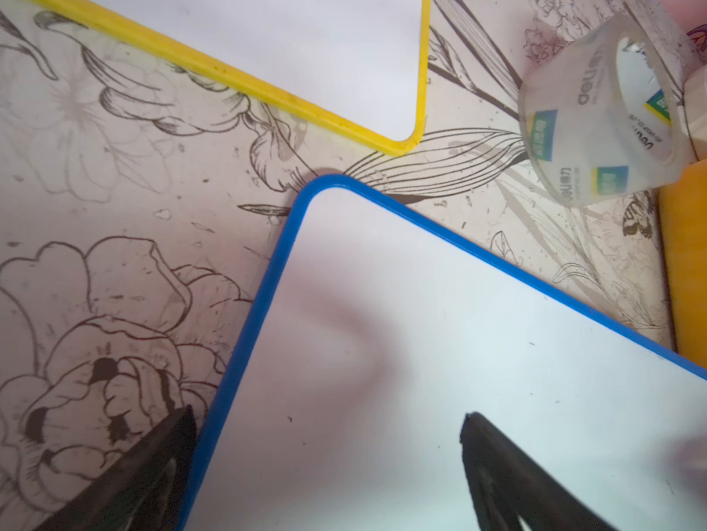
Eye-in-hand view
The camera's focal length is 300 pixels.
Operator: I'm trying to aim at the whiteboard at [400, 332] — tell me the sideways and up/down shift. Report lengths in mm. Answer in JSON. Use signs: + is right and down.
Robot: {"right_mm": 31, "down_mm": -3}
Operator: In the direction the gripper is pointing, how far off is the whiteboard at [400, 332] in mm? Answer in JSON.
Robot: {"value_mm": 40}
